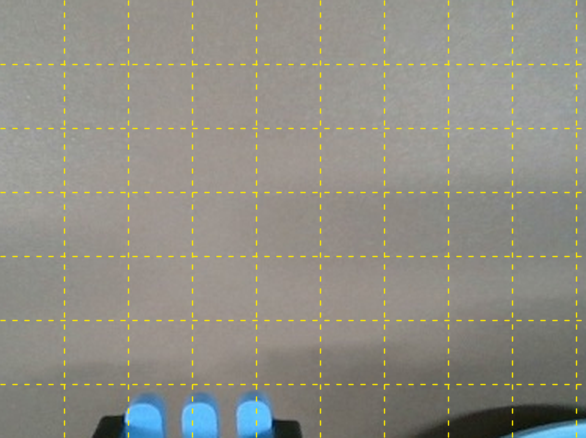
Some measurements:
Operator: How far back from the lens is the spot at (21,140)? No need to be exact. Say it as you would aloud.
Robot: Twenty-one centimetres.
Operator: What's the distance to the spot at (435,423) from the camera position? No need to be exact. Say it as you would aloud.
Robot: Twenty-three centimetres.
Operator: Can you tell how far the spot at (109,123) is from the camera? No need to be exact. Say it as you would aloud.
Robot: Twenty-one centimetres.
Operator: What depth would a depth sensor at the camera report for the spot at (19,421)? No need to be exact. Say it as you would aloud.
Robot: Twenty-one centimetres.
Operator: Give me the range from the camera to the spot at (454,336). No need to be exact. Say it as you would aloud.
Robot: Twenty-three centimetres.
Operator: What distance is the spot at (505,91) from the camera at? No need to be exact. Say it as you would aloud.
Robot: Twenty-two centimetres.
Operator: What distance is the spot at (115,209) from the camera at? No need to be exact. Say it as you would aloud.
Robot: Twenty-one centimetres.
